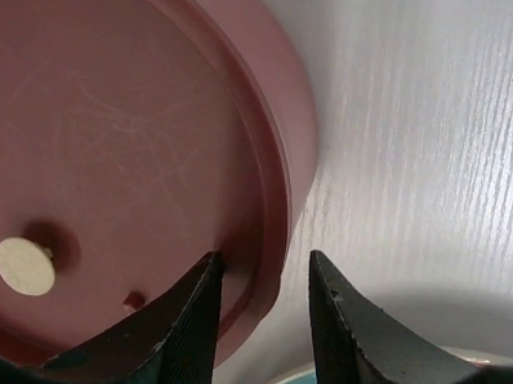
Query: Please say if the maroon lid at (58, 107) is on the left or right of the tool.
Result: left
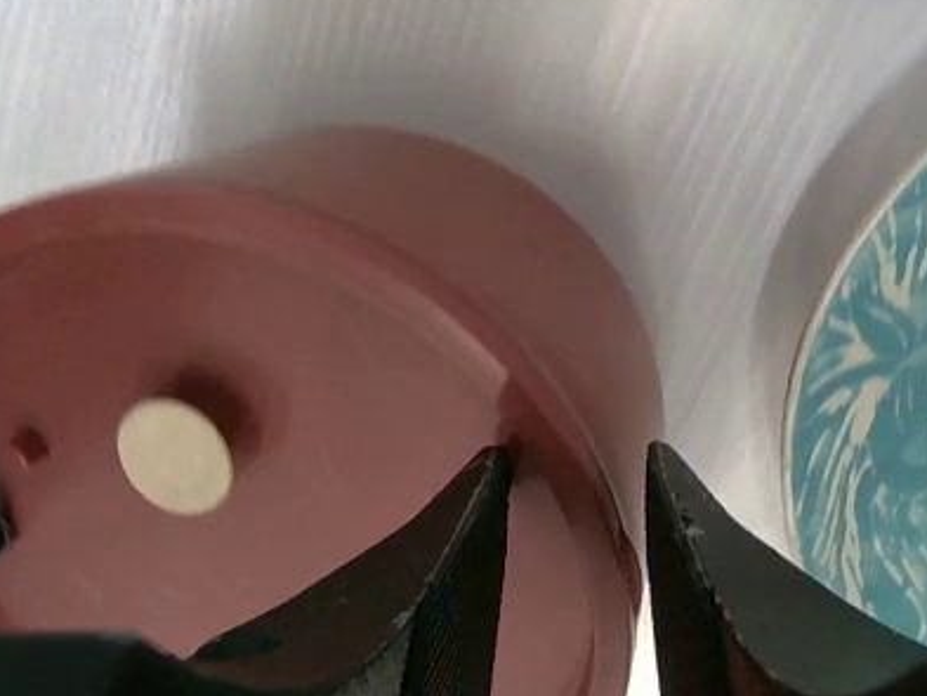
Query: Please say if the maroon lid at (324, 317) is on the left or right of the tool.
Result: left
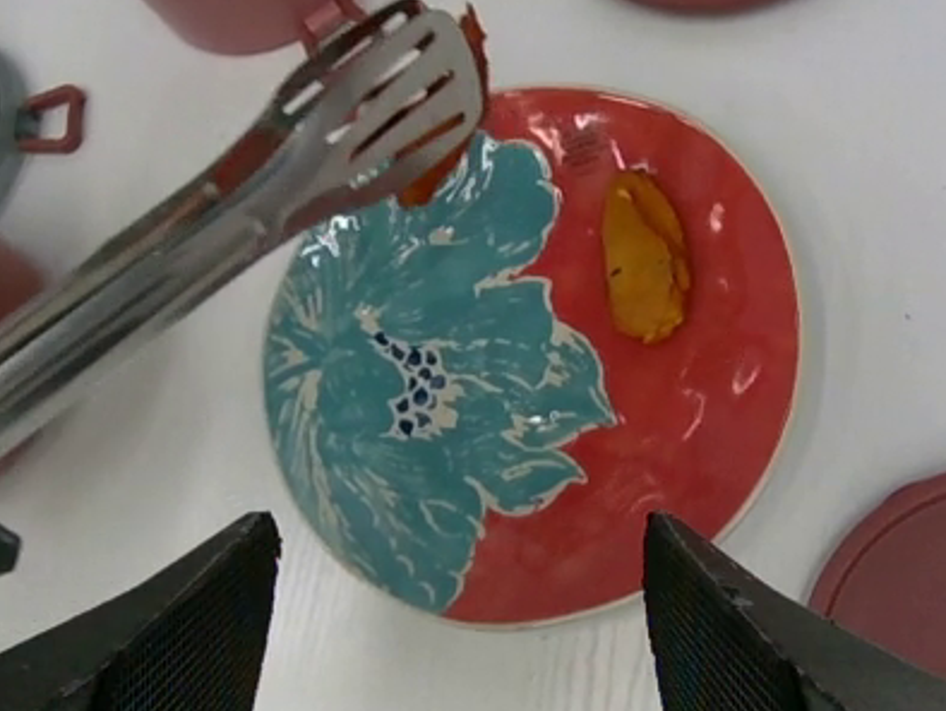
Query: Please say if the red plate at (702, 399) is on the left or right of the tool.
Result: right
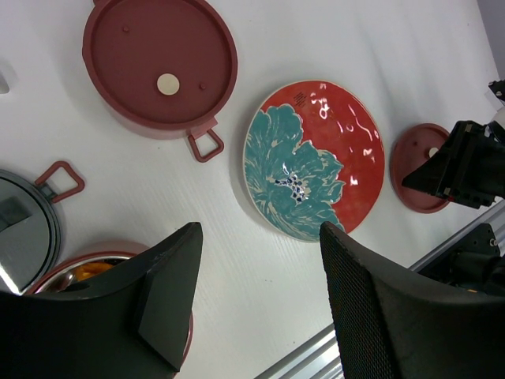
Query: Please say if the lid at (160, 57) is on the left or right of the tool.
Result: left
